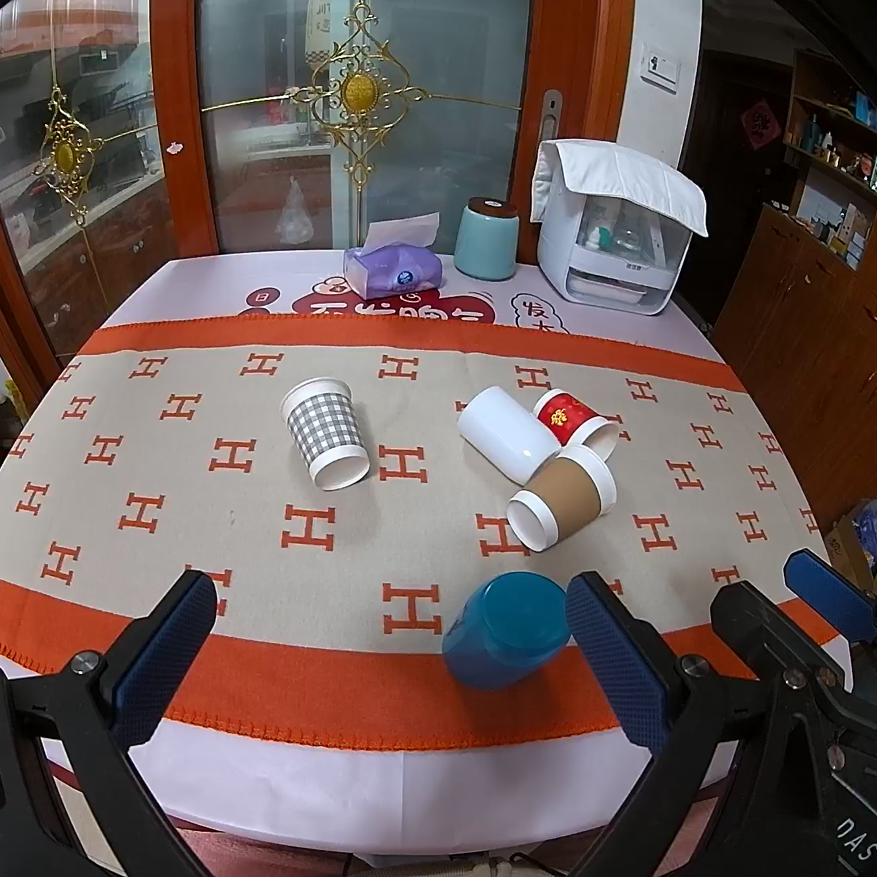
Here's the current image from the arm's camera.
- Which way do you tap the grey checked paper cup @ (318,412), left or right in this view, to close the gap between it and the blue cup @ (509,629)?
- Right.
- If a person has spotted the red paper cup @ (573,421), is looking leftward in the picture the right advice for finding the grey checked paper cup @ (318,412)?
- Yes.
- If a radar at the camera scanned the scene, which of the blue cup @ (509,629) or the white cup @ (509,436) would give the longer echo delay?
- The white cup.
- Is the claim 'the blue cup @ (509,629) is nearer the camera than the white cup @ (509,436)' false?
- No.
